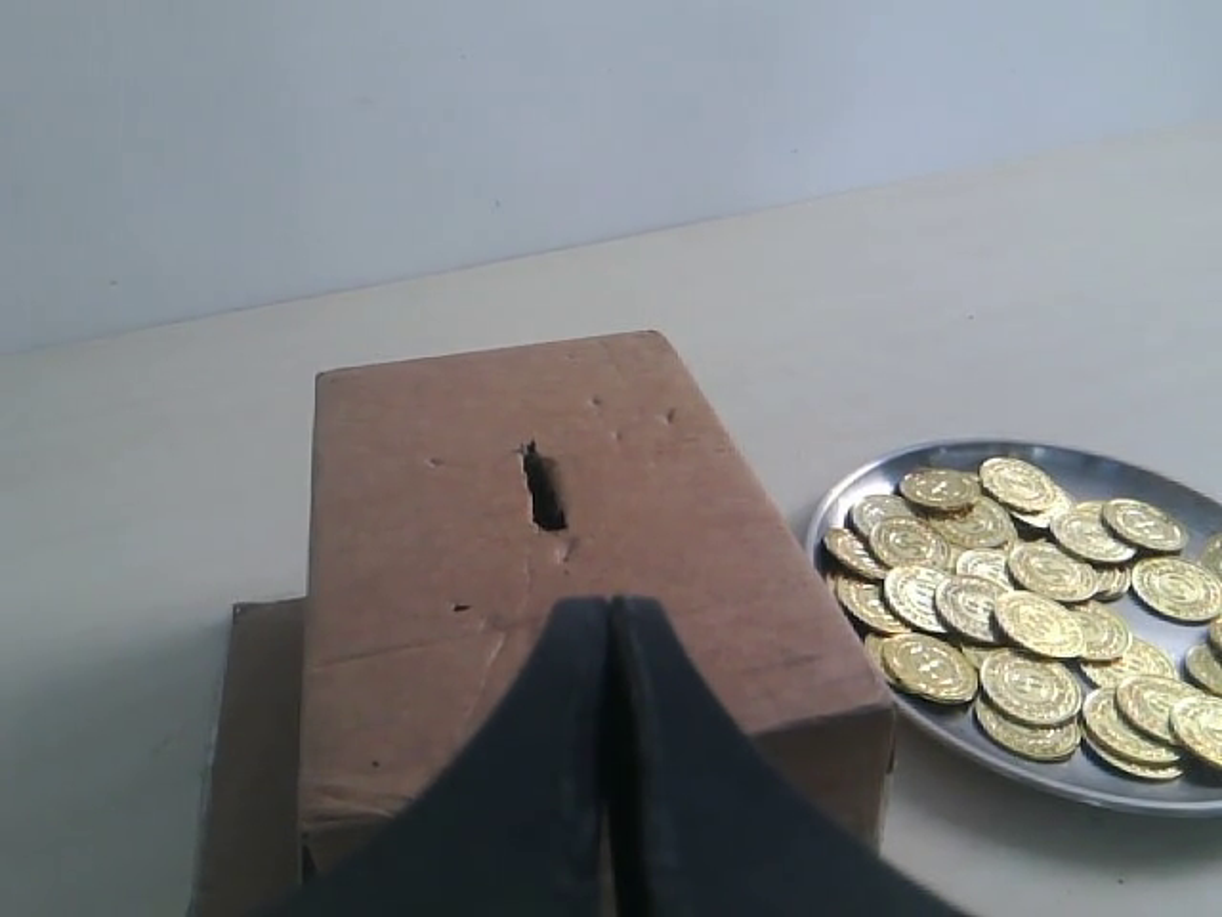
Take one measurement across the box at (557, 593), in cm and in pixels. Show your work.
True span: about 13.5 cm
Opposite edges: (305, 605), (820, 582)
Span in pixels = sqrt((820 - 305)^2 + (605 - 582)^2) = 516 px
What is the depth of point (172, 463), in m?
0.482
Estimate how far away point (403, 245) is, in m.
0.651
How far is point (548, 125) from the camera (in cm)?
64.8
